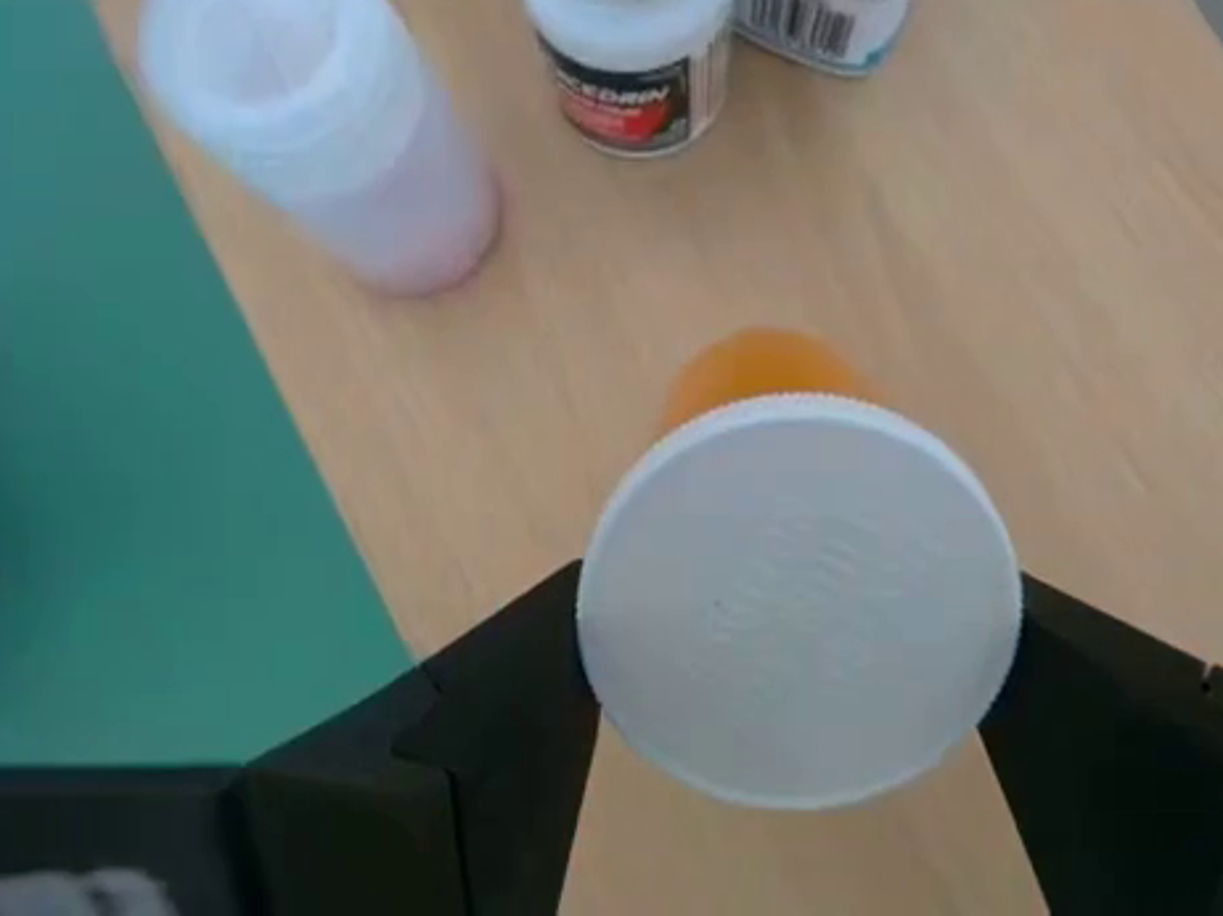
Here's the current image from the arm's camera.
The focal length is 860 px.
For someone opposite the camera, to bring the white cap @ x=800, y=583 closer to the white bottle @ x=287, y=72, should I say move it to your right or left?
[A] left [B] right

[B]

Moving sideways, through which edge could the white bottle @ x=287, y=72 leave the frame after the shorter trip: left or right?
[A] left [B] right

[A]

